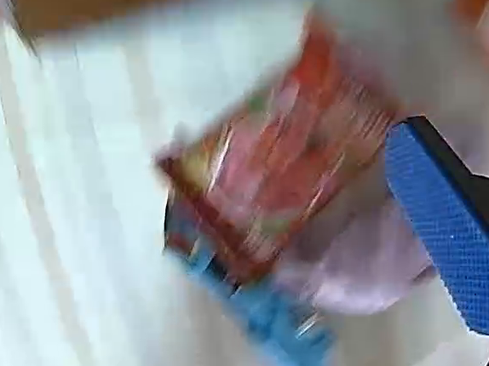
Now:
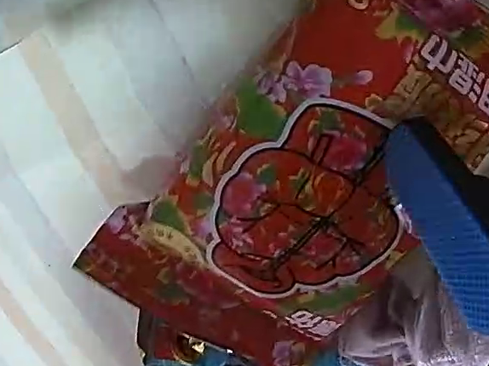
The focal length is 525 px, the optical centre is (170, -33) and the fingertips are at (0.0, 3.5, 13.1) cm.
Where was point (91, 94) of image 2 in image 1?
[160, 82]
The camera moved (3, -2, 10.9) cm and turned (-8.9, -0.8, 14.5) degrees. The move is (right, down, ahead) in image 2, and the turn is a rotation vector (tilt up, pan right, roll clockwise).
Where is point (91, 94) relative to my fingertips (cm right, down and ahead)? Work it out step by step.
Match in image 1: (160, 82)
Lens distortion: small
Corrected for the turn = (160, 82) rotated by (8.9, 0.8, -14.5) degrees = (186, -2)
Parallax in y = -2 - 94 = -96 px
Pixels from centre = -2 - (-33) = 31 px
Depth = (focal length × move down - pixels from centre × move ahead) / parallax = (525 × (-2) - 31 × 10.9) / (-96) = (-1050 - 337.9) / (-96) = -1387.9 / (-96) = 14.5 cm
Right of the camera = (x - centre x) × depth / focal length = (91 - 170) × 14.5 / 525 = -2.2 cm
Down from the camera = (y - centre y) × depth / focal length = (94 - (-33)) × 14.5 / 525 = 3.5 cm
From the fingertips = (right, down, depth) - fingertips = (-2.2, 3.5, 14.5) - (0.0, 3.5, 13.1) = (-2.2, 0.0, 1.4) cm
Between the fingers? maybe
